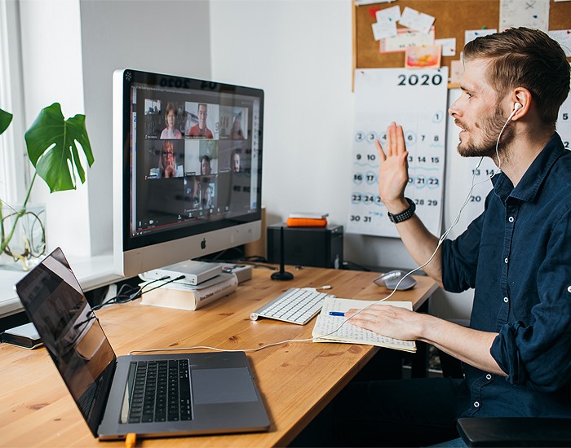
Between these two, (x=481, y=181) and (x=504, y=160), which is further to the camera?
(x=481, y=181)

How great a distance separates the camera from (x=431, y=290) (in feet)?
6.18

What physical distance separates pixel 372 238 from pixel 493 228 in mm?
900

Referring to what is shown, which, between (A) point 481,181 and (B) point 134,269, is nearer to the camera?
(B) point 134,269

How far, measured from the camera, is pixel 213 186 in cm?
178

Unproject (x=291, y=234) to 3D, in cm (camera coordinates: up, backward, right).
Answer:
(-4, -228, 2)

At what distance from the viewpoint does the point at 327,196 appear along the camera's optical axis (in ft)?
8.25

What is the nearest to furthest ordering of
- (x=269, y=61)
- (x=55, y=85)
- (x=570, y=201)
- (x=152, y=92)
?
(x=570, y=201), (x=152, y=92), (x=55, y=85), (x=269, y=61)

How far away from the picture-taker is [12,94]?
2062mm

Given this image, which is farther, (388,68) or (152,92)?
(388,68)

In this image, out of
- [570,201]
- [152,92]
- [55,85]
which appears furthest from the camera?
[55,85]

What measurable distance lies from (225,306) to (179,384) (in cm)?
59

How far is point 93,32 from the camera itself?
2039mm

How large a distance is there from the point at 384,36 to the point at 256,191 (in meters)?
0.81

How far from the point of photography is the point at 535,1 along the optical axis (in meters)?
2.09

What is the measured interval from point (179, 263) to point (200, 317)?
0.30m

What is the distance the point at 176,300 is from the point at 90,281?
292mm

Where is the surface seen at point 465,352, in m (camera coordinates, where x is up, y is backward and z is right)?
(-0.27, -1.28, 0.38)

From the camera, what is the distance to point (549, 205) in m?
1.30

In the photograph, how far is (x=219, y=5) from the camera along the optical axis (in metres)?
2.63

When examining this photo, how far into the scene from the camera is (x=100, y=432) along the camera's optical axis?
95 centimetres

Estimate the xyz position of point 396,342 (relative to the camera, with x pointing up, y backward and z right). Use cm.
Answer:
(-27, -138, 25)

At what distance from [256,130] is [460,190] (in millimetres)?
821
